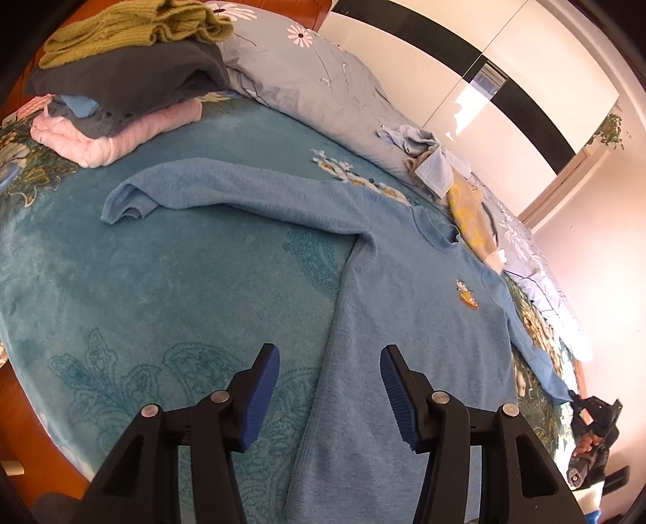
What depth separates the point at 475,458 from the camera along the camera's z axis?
0.177 m

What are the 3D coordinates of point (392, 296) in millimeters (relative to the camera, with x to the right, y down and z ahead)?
(71, 13, 262)

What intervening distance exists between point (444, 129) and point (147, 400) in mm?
1967

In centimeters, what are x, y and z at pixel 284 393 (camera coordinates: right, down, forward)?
(-3.0, 7.7, 16.1)

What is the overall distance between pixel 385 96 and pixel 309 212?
4.918ft

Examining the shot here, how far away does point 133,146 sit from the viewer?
0.206 m

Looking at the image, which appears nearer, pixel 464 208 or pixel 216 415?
pixel 216 415

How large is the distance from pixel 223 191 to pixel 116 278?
0.148 meters

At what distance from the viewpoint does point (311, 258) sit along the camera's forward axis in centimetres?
25.0

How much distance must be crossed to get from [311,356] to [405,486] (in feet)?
0.470

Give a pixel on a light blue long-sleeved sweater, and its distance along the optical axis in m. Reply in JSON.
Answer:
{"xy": [404, 306], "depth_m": 0.262}

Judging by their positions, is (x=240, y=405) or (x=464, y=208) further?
(x=464, y=208)

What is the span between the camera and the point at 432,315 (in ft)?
0.922

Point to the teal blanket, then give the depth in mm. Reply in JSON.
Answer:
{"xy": [162, 290], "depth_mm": 157}

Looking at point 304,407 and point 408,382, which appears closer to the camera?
point 408,382

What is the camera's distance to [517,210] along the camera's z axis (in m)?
1.498

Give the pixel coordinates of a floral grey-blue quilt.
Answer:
(323, 89)

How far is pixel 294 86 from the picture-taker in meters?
0.438

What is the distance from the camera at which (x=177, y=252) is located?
0.181 metres

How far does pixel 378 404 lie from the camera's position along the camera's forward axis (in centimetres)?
18.3
